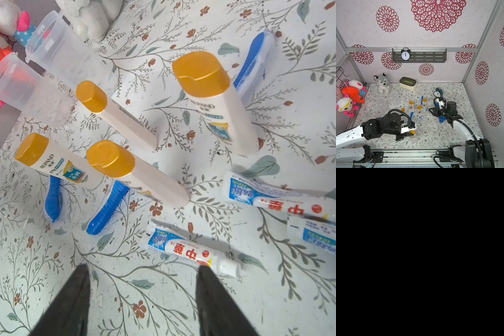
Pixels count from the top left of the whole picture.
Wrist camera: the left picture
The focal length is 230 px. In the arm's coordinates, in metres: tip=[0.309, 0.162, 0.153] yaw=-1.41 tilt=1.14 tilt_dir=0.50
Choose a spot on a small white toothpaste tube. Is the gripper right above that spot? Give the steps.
Small white toothpaste tube: pixel (195, 254)
Spot straight below the gripper: (243, 294)
Offset right in the image ≈ -0.031 m
Offset up in the image ≈ 0.028 m
Image right, in the arm's axes = (cos(yaw), sin(yaw)) = (cos(-1.41), sin(-1.41)) = (0.160, -0.987)
Image up, in the arm's axes = (-sin(yaw), cos(yaw)) = (0.987, 0.160)
Move = offset right · image right + offset up · image up = -0.031 · (0.160, -0.987) + 0.028 · (0.987, 0.160) = (0.023, 0.035) m
Goal = tip + move = (0.309, 0.162) + (0.023, 0.035) = (0.332, 0.197) m
Distance to move = √(0.023² + 0.035²) = 0.042 m
Lined up (within 0.02 m)? 0.042 ≥ 0.02, so no
